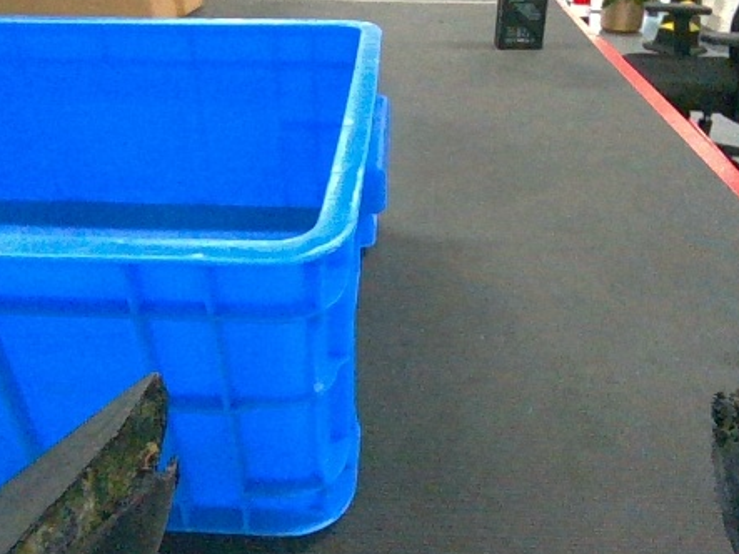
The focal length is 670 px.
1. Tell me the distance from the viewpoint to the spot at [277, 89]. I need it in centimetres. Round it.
51 cm.
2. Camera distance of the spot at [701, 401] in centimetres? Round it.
41 cm.
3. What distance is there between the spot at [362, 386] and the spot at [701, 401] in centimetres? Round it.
21 cm.
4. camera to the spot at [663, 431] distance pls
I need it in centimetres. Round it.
39 cm.
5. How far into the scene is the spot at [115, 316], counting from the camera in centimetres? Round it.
25 cm.
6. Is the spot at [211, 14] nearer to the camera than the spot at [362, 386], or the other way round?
The spot at [362, 386].
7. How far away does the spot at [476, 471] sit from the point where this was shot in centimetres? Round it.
36 cm.
